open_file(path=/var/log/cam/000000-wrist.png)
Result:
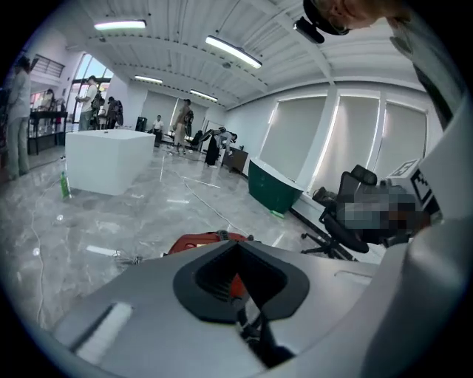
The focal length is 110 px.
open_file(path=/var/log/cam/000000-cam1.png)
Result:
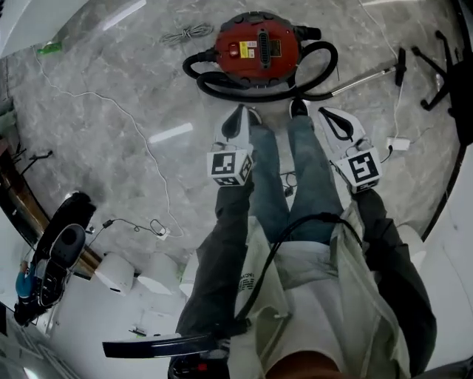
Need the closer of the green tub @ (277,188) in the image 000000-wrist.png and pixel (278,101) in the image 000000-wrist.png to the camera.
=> It's the green tub @ (277,188) in the image 000000-wrist.png.
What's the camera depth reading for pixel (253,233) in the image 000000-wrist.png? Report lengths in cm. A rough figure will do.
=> Roughly 109 cm.
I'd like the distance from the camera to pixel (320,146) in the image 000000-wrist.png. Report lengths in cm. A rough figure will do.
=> About 166 cm.
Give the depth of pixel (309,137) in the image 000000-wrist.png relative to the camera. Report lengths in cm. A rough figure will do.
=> Approximately 200 cm.
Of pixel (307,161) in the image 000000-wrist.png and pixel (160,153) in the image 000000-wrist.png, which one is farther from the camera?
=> Pixel (160,153) in the image 000000-wrist.png is the farther one.
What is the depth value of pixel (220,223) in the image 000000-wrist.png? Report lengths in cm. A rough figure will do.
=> The depth is 108 cm.
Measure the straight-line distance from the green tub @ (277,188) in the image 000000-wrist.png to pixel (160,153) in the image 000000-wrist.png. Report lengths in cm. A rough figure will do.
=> I get 342 cm.
